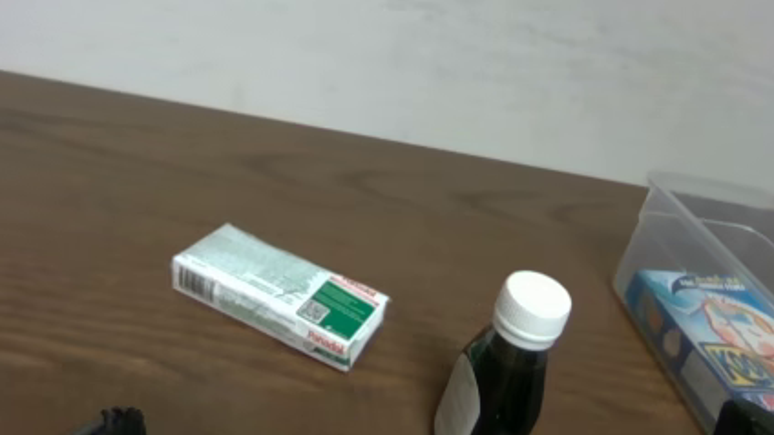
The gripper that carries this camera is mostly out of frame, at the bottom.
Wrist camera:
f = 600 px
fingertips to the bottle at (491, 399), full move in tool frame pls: right: 3.4 cm, then down: 11.2 cm, then forward: 13.0 cm
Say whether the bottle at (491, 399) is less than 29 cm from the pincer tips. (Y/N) Y
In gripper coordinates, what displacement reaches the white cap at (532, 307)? right: 4.8 cm, then down: 6.6 cm, then forward: 13.3 cm
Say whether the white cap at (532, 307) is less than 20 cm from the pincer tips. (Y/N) Y
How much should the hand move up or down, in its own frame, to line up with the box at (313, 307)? down: 11.8 cm
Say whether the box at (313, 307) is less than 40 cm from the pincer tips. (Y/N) Y
